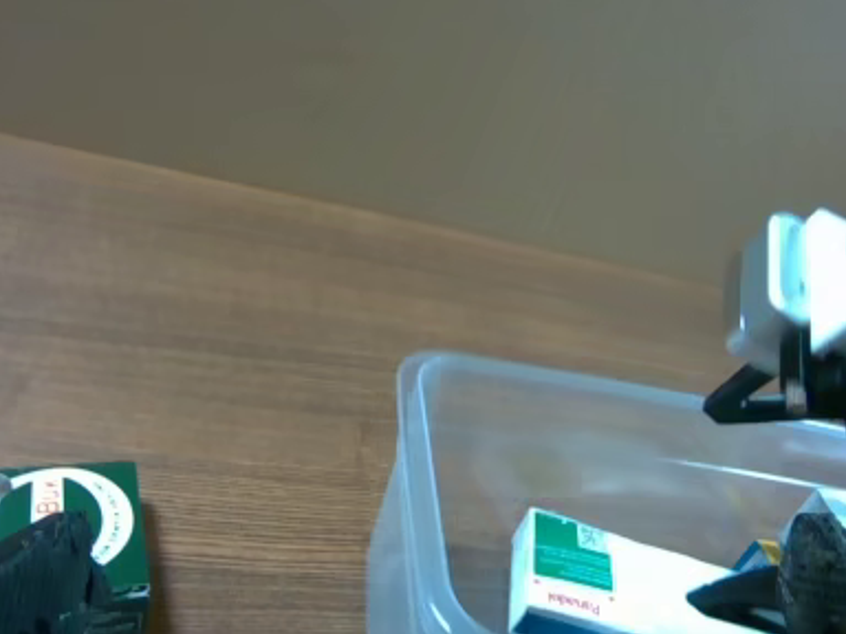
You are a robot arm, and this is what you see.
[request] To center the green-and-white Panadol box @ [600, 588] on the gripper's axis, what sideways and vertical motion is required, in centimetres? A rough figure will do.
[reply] right: 7 centimetres, down: 17 centimetres
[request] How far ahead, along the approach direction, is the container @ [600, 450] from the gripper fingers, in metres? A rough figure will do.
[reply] roughly 0.18 metres
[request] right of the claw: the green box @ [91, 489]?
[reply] no
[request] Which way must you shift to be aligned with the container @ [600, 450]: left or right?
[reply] right
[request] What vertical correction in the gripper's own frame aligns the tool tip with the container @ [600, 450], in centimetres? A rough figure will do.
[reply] down: 13 centimetres
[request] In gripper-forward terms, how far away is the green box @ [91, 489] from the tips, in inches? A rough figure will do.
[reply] roughly 5 inches
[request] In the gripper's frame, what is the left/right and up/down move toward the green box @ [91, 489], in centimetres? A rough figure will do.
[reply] left: 13 centimetres, down: 11 centimetres
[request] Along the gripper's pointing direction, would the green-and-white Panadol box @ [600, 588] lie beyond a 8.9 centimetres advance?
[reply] yes
